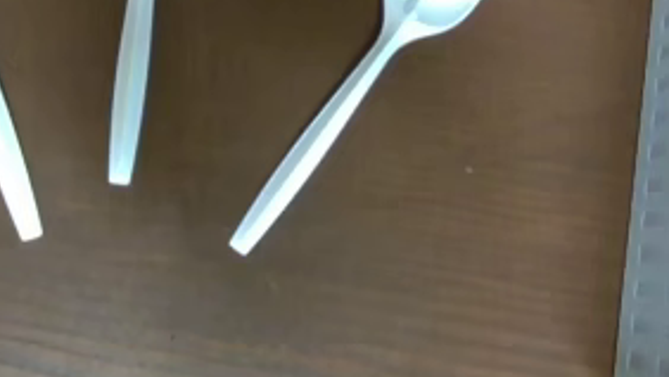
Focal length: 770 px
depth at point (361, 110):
306 millimetres
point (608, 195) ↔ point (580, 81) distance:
48 millimetres
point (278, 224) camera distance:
296 millimetres
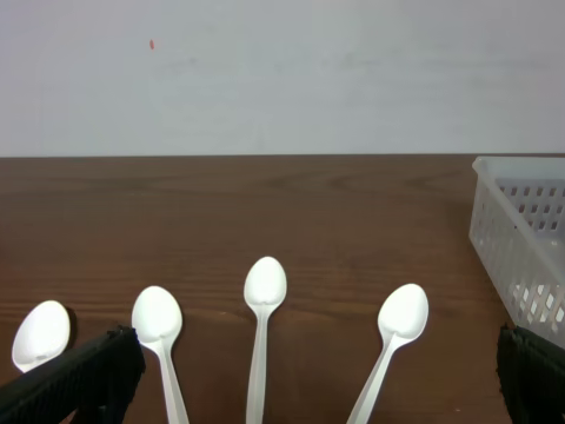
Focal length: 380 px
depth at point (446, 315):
316 millimetres
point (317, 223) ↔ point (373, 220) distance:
67 millimetres
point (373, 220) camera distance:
445 millimetres
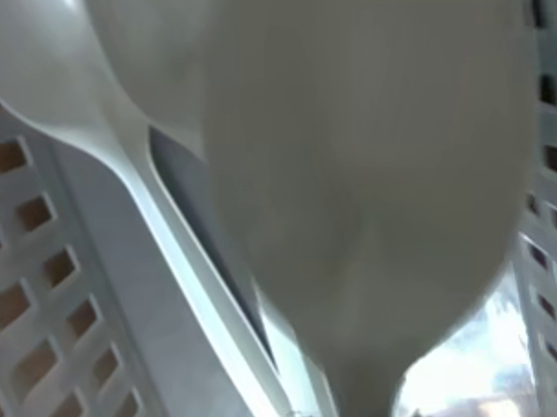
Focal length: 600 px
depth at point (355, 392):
89 millimetres
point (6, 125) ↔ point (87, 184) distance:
22 millimetres
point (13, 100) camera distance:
141 millimetres
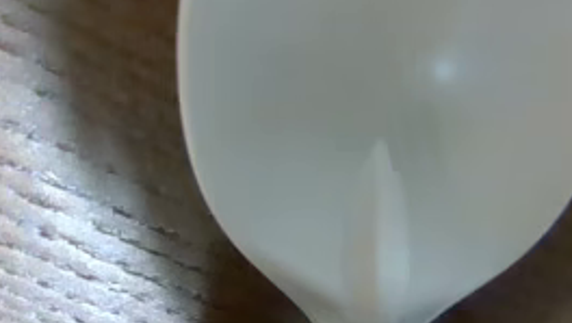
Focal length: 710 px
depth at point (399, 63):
65 millimetres
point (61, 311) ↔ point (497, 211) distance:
56 millimetres
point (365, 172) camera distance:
71 millimetres
